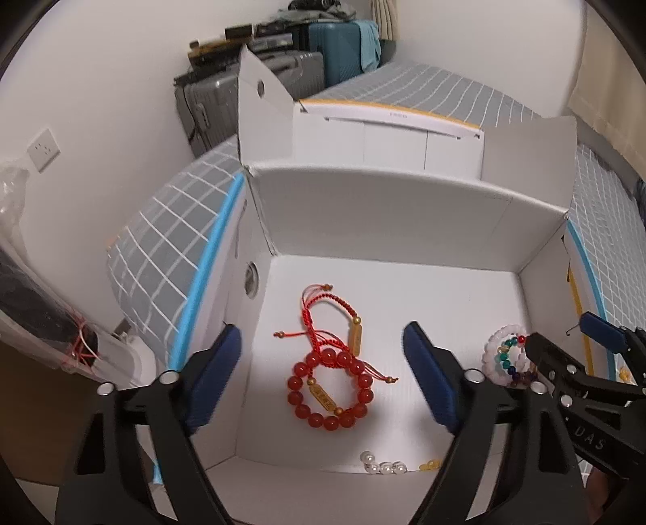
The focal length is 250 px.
pixel x=314, y=124 compared to pixel x=465, y=269, nearer - pixel x=465, y=269
nearer the camera, pixel x=337, y=394 or pixel x=197, y=401 - pixel x=197, y=401
measured depth of pixel x=272, y=226 - 24 cm
depth order pixel x=395, y=390 vs pixel x=416, y=295 - farther - pixel x=416, y=295
distance from pixel x=272, y=226 to pixel x=197, y=401 - 19 cm
